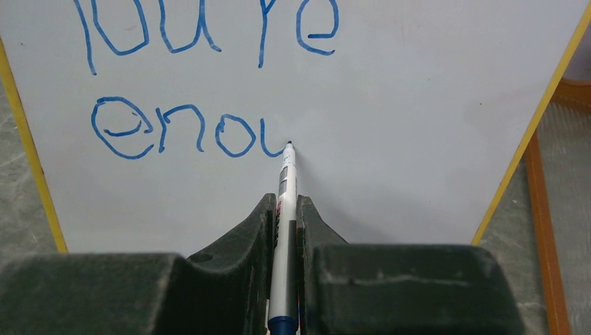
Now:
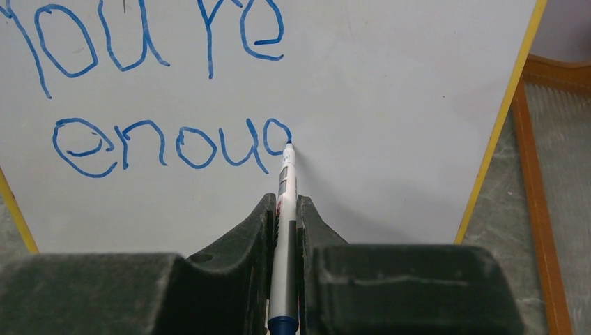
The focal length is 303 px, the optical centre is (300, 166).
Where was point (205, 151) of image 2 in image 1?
[244, 140]
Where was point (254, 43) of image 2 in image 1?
[308, 36]
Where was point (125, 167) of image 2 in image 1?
[161, 150]
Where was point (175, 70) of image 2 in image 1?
[225, 56]
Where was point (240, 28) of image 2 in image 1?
[296, 19]
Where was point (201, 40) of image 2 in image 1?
[256, 28]
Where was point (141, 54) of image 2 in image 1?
[193, 37]
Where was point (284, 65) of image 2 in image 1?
[333, 61]
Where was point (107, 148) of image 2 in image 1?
[146, 130]
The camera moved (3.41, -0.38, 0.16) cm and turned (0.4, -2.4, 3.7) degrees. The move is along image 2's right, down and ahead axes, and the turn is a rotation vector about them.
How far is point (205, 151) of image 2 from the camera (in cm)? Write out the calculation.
In image 1: (244, 140)
Lens distortion: small
With the camera's turn undone = (244, 140) rotated by (-0.4, 2.4, -3.7) degrees = (256, 146)
Parallax in x = 256 − 205 = 51 px
Pixels from centre = 256 − 300 = -44 px
Depth = (focal length × move right − pixels from centre × move ahead) / parallax = (303 × 3.41 − (-44) × 0.16) / 51 = (1033.23 − (-7.04)) / 51 = 1040.27 / 51 = 20.4 cm
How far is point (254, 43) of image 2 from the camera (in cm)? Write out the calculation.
In image 1: (308, 36)
Lens distortion: small
With the camera's turn undone = (308, 36) rotated by (-0.4, 2.4, -3.7) degrees = (312, 38)
Parallax in x = 312 − 254 = 58 px
Pixels from centre = 312 − 300 = 12 px
Depth = (focal length × move right − pixels from centre × move ahead) / parallax = (303 × 3.41 − 12 × 0.16) / 58 = (1033.23 − 1.92) / 58 = 1031.31 / 58 = 17.8 cm
